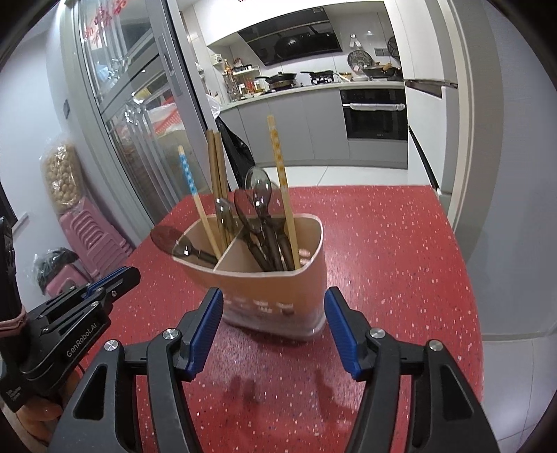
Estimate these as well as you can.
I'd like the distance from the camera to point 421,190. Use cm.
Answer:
40.7 cm
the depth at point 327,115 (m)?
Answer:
1.595 m
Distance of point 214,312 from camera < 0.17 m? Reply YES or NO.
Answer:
YES
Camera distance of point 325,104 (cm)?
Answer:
153.3 cm
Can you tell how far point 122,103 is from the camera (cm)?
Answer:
57.6 cm
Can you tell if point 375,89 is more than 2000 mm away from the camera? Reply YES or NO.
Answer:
NO
